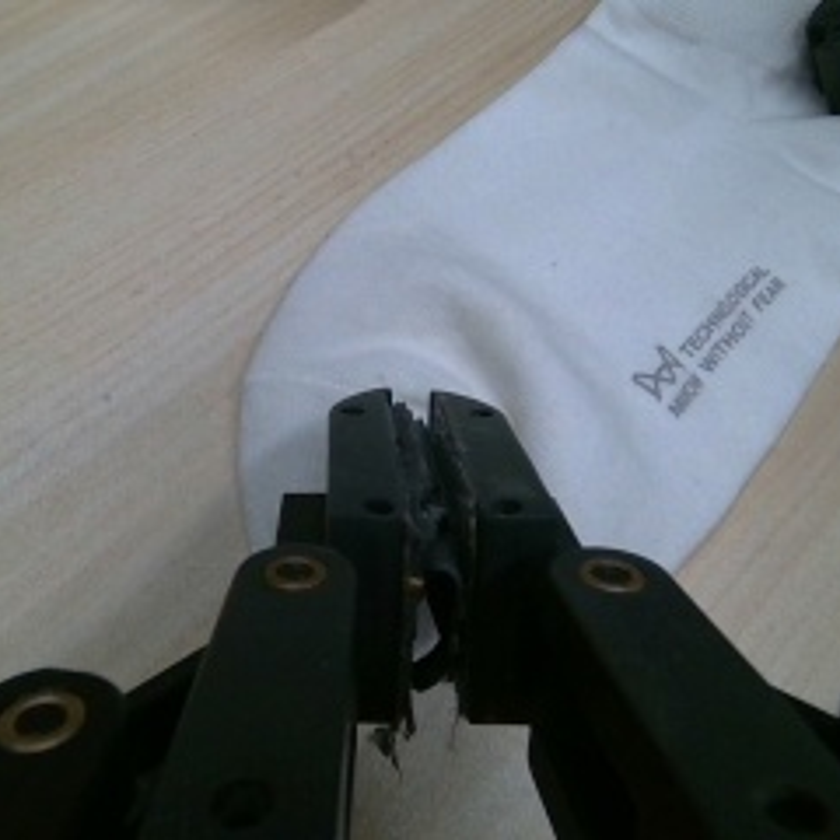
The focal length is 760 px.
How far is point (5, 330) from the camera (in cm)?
11.7
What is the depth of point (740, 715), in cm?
4.8
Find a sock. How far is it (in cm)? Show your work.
Position in the image: (607, 271)
Endpoints: (428, 158), (760, 453)
Size in pixels = √((760 − 428)² + (453 − 158)²) = 444 px
Actual size ≈ 8.1 cm
Depth = focal length × actual size ÷ size in pixels = 760 × 8.1 ÷ 444 = 13.9 cm
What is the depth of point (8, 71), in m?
0.139
